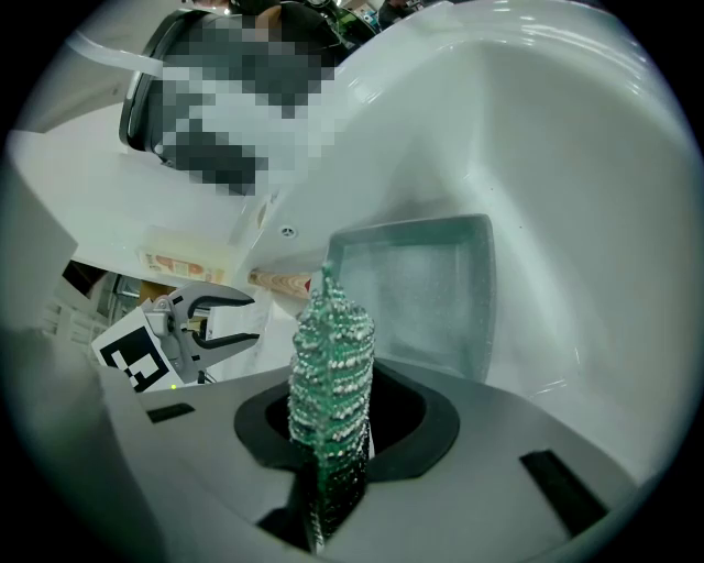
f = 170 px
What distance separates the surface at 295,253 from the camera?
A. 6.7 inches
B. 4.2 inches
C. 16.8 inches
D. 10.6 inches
D
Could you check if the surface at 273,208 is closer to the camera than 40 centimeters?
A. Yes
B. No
A
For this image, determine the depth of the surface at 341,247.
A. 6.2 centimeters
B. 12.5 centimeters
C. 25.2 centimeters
C
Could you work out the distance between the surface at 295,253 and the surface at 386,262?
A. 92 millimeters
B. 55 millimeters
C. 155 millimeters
C
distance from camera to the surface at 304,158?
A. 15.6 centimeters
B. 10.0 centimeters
A
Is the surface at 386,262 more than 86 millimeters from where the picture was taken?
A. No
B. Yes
B
